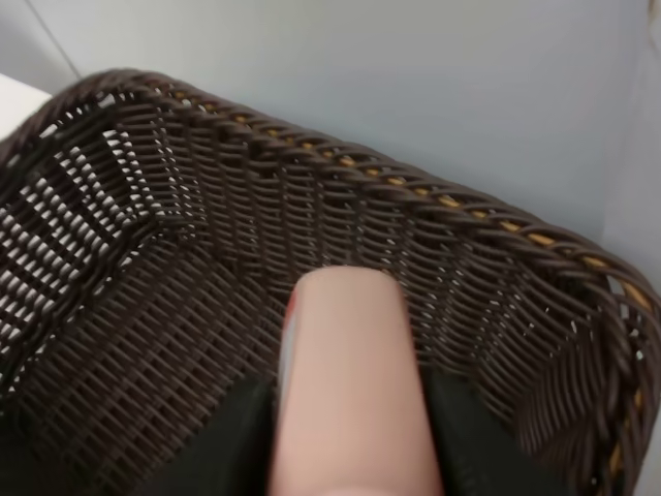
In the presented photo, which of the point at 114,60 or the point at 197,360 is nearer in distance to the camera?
the point at 197,360

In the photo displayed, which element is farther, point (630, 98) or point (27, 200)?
point (27, 200)

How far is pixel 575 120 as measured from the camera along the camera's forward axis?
231 millimetres

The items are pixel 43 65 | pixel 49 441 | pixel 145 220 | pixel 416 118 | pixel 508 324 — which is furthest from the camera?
pixel 43 65

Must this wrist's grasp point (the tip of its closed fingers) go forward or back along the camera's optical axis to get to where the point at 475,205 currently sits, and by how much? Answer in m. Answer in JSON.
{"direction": "forward", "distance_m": 0.099}

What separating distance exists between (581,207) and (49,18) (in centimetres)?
35.8

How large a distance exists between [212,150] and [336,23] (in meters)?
0.08

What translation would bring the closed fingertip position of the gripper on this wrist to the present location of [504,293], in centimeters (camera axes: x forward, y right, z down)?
(10.9, 5.9, -1.5)

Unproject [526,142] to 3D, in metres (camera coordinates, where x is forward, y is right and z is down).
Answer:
(0.250, 0.078, -0.044)

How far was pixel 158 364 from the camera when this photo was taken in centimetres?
31.4

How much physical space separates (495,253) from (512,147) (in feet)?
0.20

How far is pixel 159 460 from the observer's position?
0.28 meters

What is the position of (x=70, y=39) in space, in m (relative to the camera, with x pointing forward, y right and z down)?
(0.421, -0.173, -0.142)

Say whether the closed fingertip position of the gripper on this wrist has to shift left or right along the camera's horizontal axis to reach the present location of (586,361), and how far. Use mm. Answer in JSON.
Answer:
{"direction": "right", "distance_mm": 79}

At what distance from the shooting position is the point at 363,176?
0.24 metres

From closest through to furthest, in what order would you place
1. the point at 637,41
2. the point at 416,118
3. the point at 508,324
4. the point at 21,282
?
the point at 637,41 → the point at 508,324 → the point at 416,118 → the point at 21,282

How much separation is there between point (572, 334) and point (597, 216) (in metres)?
0.06

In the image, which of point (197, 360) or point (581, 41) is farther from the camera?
point (197, 360)

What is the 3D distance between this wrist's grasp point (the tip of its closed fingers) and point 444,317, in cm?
14.8

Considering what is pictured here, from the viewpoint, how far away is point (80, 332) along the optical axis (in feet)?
1.08

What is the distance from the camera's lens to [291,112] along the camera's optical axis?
330mm

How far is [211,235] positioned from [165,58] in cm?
11.4

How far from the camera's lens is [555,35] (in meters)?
0.21

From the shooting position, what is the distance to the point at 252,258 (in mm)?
324

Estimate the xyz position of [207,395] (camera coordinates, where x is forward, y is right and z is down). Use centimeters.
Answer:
(30.0, -5.9, 6.9)

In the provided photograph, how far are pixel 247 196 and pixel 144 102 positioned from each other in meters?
0.07

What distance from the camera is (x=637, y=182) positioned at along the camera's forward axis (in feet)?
0.76
